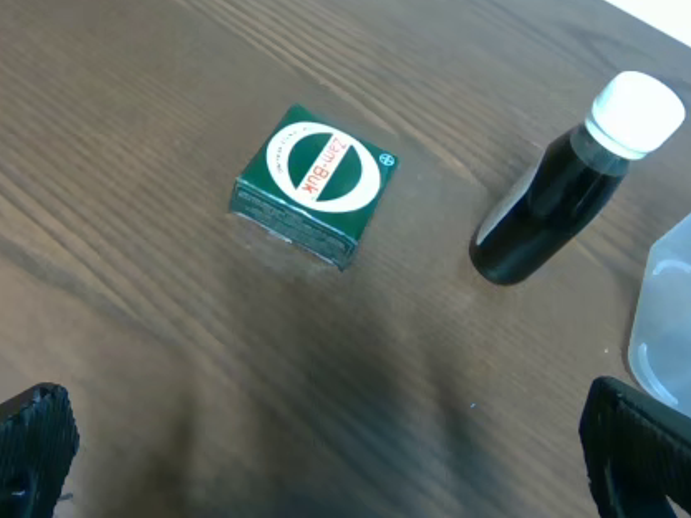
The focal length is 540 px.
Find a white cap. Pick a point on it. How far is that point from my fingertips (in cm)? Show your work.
Where the fingertips would meet: pixel (311, 412), depth ≈ 9.5 cm
White cap: pixel (637, 110), depth ≈ 20.2 cm
Ahead = object depth − fingertip depth = 20.2 − 9.5 = 10.7 cm
Right of the fingertips ≈ 12.2 cm
Down from the fingertips ≈ -7.6 cm
Straight-line distance = √(ahead² + right² + down²) = √(10.7² + 12.2² + (-7.6)²) = 17.9 cm
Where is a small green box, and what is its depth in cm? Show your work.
Pixel: (309, 186)
Edge pixels: (256, 154), (372, 214)
Span in pixels = √((372 − 256)² + (214 − 154)²) = 131 px
Actual span ≈ 6.1 cm
Distance from the camera = focal length × actual span ÷ span in pixels = 540 × 6.1 ÷ 131 = 25.1 cm
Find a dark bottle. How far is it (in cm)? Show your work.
Pixel: (555, 197)
Edge pixels: (484, 275), (662, 84)
Span in pixels = √((662 − 484)² + (275 − 84)²) = 261 px
Actual span ≈ 11.6 cm
Distance from the camera = focal length × actual span ÷ span in pixels = 540 × 11.6 ÷ 261 = 24.0 cm
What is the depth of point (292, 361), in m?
0.224
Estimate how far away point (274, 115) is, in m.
0.308
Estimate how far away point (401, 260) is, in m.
0.270
